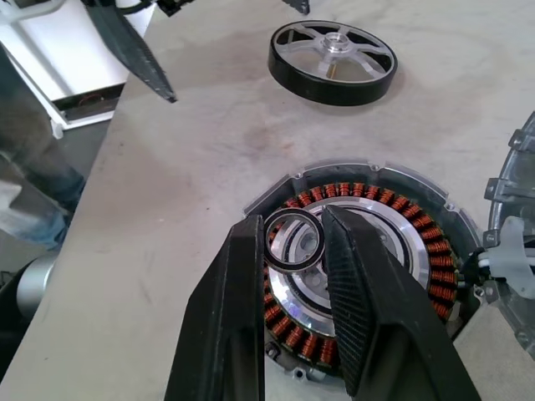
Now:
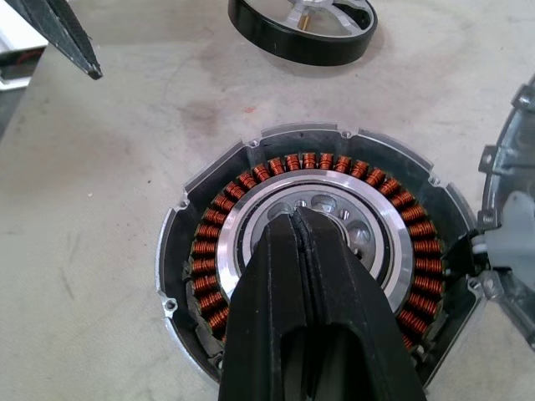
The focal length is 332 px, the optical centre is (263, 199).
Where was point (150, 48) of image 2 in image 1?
[202, 96]
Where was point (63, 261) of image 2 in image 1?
[142, 274]
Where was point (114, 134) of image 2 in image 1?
[176, 170]
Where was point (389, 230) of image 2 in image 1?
[409, 247]
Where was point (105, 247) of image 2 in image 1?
[174, 263]
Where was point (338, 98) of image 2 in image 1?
[365, 132]
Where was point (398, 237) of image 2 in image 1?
[417, 253]
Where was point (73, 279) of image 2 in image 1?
[151, 288]
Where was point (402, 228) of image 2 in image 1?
[421, 246]
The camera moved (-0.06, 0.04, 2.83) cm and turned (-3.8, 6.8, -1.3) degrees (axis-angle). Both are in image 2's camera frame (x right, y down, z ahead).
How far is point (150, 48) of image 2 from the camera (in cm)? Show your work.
Same point in image 1: (202, 96)
Lens distortion: small
With the camera's turn undone = (202, 96) rotated by (3.8, -6.8, 1.3) degrees = (161, 66)
Disparity in y = 66 - 48 = 18 px
Pixels from centre = 66 - 199 = -133 px
Depth = (focal length * move down - pixels from centre * move ahead) / disparity = (332 * 0.04 - (-133) * 2.83) / 18 = (13.28 - (-376.39)) / 18 = 389.67 / 18 = 21.6 cm
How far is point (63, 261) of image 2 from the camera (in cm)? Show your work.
Same point in image 1: (142, 274)
Lens distortion: small
With the camera's turn undone = (142, 274) rotated by (3.8, -6.8, 1.3) degrees = (95, 251)
Disparity in x = 95 - 63 = 32 px
Pixels from centre = 95 - 263 = -168 px
Depth = (focal length * move right - pixels from centre * move ahead) / disparity = (332 * (-0.06) - (-168) * 2.83) / 32 = (-19.92 - (-475.44)) / 32 = 455.52 / 32 = 14.2 cm
